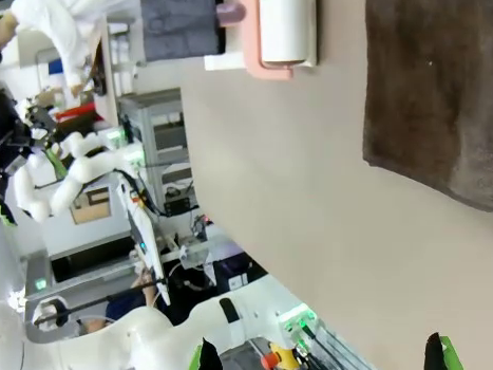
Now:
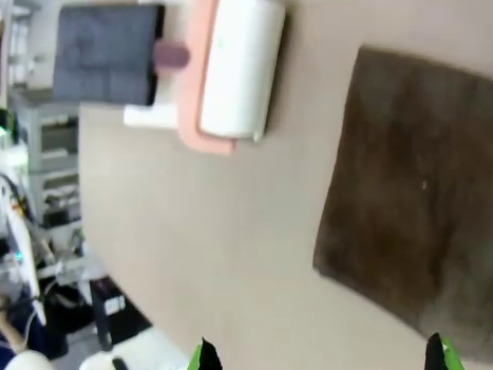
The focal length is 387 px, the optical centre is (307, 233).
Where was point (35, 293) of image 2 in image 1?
[159, 276]
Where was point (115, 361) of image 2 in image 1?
[222, 301]
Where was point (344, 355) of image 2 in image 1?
[402, 242]
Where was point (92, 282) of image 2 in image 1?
[216, 263]
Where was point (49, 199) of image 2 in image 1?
[169, 191]
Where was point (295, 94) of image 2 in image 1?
[333, 25]
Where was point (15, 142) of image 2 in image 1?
[129, 141]
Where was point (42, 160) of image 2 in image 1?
[158, 154]
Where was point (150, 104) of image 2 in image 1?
[222, 52]
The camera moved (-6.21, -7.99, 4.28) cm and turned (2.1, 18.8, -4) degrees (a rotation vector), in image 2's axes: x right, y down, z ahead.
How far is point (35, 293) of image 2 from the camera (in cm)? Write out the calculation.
Same point in image 1: (159, 276)
Lens distortion: too large to triangulate
Depth by eye ≈ 175.3 cm
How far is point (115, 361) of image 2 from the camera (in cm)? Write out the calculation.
Same point in image 1: (222, 301)
Lens distortion: too large to triangulate
Depth by eye ≈ 60.8 cm
